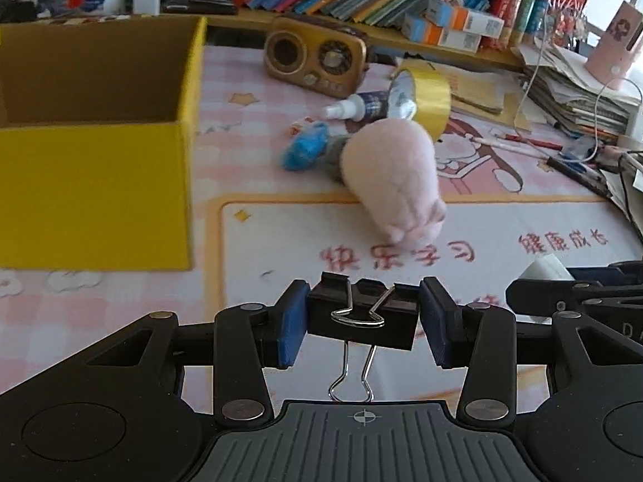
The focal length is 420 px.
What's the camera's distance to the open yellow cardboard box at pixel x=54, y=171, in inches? 7.5 inches
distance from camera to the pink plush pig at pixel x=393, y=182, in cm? 31.6 centimeters
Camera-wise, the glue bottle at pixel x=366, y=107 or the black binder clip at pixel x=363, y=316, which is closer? the black binder clip
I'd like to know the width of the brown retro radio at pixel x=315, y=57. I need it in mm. 91 millimeters
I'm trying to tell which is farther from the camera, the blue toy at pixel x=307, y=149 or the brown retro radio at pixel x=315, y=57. the brown retro radio
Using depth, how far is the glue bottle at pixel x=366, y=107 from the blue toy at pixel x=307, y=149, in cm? 13.5 centimeters
